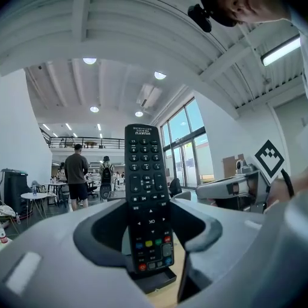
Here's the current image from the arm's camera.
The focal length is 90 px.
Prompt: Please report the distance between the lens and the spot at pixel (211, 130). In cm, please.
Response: Its depth is about 305.6 cm.

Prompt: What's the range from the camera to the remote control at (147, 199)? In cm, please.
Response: It's 9.4 cm away.

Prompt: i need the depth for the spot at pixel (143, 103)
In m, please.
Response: 4.521 m from the camera.

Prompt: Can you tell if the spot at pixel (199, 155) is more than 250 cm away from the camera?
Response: Yes

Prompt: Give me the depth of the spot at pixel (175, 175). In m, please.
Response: That's 5.302 m.

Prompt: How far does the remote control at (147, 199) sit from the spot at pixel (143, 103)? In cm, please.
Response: Roughly 526.7 cm.

